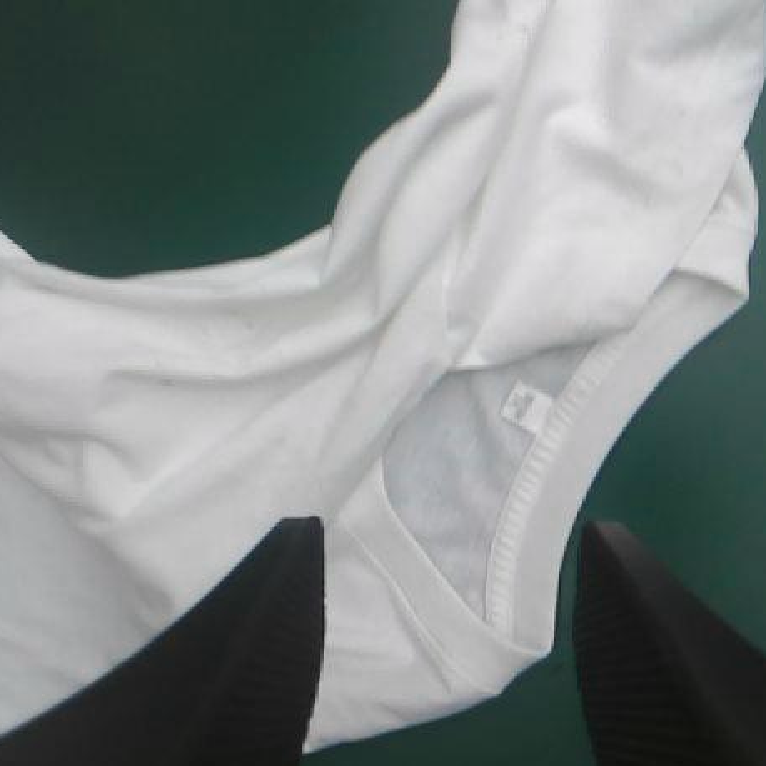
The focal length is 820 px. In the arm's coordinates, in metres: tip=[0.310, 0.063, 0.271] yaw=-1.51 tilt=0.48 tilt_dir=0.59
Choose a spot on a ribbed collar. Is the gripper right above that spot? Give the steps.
Ribbed collar: pixel (551, 491)
Going straight down, the gripper lands at: (572, 476)
Offset right in the image ≈ -0.007 m
Offset up in the image ≈ -0.006 m
Image right, in the arm's axes = (cos(yaw), sin(yaw)) = (cos(-1.51), sin(-1.51)) = (0.061, -0.998)
Image up, in the arm's axes = (-sin(yaw), cos(yaw)) = (0.998, 0.061)
Move = offset right · image right + offset up · image up = -0.007 · (0.061, -0.998) + (-0.006) · (0.998, 0.061) = (-0.006, 0.007) m
Target = tip + move = (0.310, 0.063) + (-0.006, 0.007) = (0.304, 0.070) m
Distance to move = √((-0.006)² + 0.007²) = 0.009 m
Lined up (within 0.02 m)? 0.009 < 0.02, so yes
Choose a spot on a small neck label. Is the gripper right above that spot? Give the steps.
Small neck label: pixel (526, 403)
Going straight down, the gripper lands at: (572, 476)
Offset right in the image ≈ -0.016 m
Offset up in the image ≈ 0.026 m
Image right, in the arm's axes = (cos(yaw), sin(yaw)) = (cos(-1.51), sin(-1.51)) = (0.061, -0.998)
Image up, in the arm's axes = (-sin(yaw), cos(yaw)) = (0.998, 0.061)
Move = offset right · image right + offset up · image up = -0.016 · (0.061, -0.998) + 0.026 · (0.998, 0.061) = (0.025, 0.018) m
Target = tip + move = (0.310, 0.063) + (0.025, 0.018) = (0.335, 0.081) m
Distance to move = √(0.025² + 0.018²) = 0.031 m
Lined up (within 0.02 m)? 0.031 ≥ 0.02, so no
